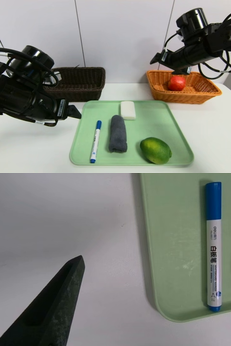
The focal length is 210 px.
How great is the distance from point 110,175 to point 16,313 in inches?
6.68

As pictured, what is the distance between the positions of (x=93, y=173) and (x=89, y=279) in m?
0.106

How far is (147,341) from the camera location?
23.9cm

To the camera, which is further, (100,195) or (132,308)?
(132,308)

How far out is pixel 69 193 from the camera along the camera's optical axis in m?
0.209

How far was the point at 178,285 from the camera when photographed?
0.751ft

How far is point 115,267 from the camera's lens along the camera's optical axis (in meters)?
0.223

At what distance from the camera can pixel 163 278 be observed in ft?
0.742

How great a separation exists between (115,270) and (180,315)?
96 millimetres

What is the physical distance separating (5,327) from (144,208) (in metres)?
0.190

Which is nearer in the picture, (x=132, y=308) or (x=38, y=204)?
(x=38, y=204)

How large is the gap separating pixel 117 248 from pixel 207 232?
3.94 inches

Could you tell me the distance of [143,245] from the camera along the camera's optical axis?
0.221 meters

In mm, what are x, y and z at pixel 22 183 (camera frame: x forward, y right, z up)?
(205, -84, 70)

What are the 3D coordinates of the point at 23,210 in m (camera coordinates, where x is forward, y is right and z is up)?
(0.209, -0.085, 0.046)

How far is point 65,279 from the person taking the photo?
0.103 meters

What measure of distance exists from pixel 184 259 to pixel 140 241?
5.5 centimetres

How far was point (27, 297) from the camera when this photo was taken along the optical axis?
0.221 metres

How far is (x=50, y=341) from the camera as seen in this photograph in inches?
3.10

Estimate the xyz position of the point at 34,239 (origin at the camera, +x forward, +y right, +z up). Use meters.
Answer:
(0.213, -0.078, 0.019)
